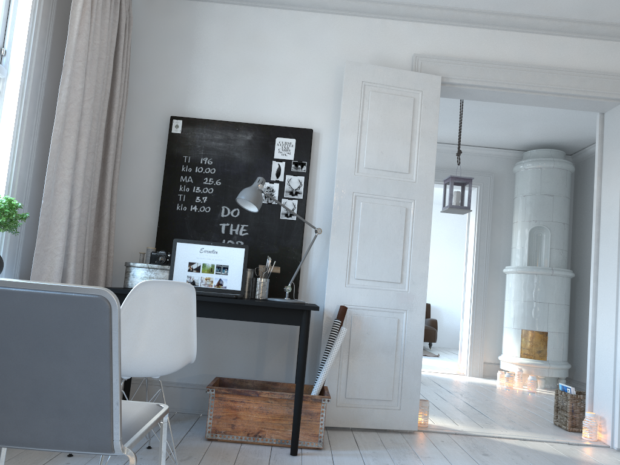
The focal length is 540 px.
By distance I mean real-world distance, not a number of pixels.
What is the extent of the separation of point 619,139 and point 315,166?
2106 mm

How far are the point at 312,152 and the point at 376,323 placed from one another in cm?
121

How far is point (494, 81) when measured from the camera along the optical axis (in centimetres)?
365

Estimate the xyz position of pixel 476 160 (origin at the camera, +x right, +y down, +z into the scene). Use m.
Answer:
(2.10, -1.03, 6.75)

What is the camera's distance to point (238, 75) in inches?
144

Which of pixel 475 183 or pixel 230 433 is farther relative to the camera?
pixel 475 183

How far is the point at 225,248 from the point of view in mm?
3156

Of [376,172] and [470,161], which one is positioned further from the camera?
[470,161]

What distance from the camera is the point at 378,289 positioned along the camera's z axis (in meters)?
3.42

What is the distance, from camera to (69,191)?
9.09 feet

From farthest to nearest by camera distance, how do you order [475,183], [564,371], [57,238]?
[475,183], [564,371], [57,238]

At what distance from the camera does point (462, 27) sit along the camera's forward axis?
3.72 metres

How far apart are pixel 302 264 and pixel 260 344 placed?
1.92ft

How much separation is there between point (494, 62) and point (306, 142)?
4.62 feet

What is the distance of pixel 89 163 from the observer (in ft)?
9.84

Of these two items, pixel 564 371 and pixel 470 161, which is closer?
pixel 564 371

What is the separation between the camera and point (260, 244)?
3.49m

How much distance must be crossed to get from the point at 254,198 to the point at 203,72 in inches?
46.2

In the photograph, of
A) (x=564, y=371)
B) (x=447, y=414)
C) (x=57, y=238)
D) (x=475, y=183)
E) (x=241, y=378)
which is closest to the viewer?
(x=57, y=238)

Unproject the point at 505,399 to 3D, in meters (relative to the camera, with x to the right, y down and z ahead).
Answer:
(1.82, 1.47, 5.00)

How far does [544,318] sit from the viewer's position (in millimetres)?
5949

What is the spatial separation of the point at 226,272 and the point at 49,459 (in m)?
1.29

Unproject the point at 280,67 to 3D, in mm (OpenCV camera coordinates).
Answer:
(-204, -1193, 3662)
